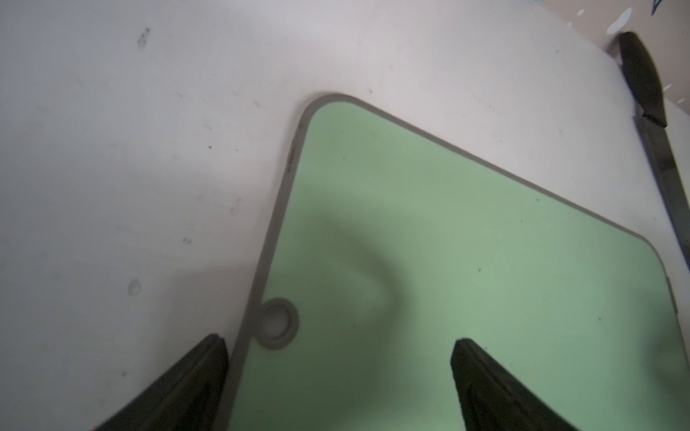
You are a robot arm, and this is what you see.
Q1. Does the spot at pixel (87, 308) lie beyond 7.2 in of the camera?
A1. no

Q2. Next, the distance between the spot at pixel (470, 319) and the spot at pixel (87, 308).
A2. approximately 16.4 cm

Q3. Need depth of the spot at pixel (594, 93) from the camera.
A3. approximately 26.4 cm

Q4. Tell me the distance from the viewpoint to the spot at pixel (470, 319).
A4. approximately 13.0 cm

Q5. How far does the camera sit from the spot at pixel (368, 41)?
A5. approximately 15.6 cm

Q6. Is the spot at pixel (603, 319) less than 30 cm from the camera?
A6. yes

